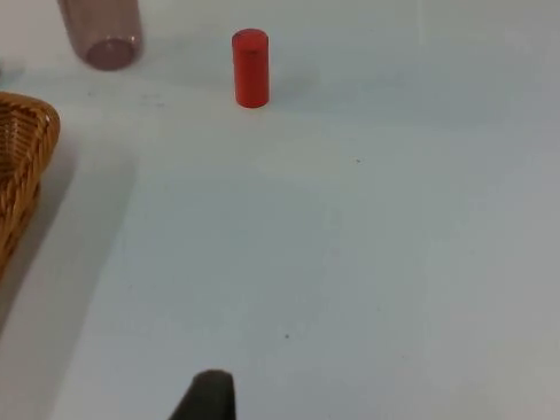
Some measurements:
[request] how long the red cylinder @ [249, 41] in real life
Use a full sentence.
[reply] The estimate for the length of the red cylinder @ [249, 41] is 6.4 cm.
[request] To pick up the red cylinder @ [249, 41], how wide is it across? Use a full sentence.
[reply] The true width of the red cylinder @ [249, 41] is 2.7 cm.
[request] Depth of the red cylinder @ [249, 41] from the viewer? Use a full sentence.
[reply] The camera is separated from the red cylinder @ [249, 41] by 55.5 cm.
